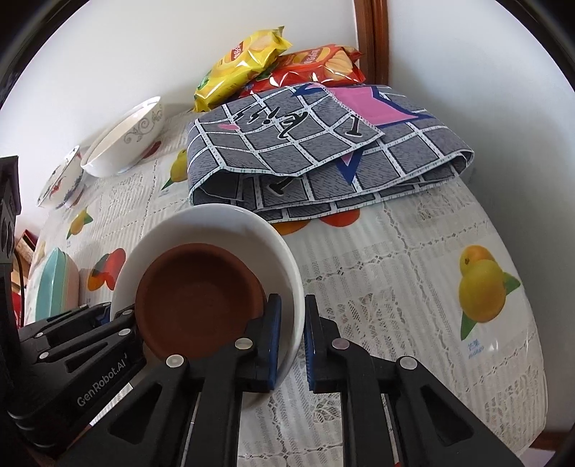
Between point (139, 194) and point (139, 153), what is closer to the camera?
point (139, 194)

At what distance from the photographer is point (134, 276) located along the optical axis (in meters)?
0.119

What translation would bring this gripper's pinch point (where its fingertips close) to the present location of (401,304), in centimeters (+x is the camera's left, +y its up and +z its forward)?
(-7.5, -0.4, 0.7)

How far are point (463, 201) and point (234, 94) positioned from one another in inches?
14.14

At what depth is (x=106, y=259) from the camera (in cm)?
20.1

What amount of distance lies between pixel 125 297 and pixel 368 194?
0.649 ft

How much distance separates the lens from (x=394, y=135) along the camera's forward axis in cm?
17.2

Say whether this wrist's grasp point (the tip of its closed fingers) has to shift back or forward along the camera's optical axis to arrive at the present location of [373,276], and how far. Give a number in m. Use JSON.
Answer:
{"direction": "forward", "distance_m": 0.019}

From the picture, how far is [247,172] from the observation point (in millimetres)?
142

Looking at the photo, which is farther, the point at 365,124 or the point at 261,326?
the point at 365,124

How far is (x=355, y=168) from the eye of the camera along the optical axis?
175mm

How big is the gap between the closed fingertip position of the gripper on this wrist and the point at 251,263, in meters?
0.036

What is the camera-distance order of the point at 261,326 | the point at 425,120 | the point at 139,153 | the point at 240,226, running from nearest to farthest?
the point at 261,326, the point at 240,226, the point at 425,120, the point at 139,153

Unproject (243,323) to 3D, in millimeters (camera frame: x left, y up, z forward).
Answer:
(26, -42, 111)

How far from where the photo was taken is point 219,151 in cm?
14.9

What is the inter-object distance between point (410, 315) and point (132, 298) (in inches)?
7.41

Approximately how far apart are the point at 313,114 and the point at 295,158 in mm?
73

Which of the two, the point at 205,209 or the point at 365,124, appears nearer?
the point at 205,209

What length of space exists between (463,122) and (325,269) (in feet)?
1.114

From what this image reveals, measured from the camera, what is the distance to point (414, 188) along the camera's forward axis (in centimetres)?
16.7

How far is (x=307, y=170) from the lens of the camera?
16.6cm

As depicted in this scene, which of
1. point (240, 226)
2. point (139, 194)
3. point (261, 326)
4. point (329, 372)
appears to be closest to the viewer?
point (329, 372)

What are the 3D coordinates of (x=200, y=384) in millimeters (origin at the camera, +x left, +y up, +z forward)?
(32, -49, 62)

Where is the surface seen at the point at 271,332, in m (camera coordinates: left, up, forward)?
(0.008, -0.035, 0.084)

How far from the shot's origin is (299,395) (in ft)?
0.387

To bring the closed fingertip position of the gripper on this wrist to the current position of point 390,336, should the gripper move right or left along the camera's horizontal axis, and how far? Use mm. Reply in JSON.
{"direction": "right", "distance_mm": 64}

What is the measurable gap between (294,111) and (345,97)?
0.195 ft
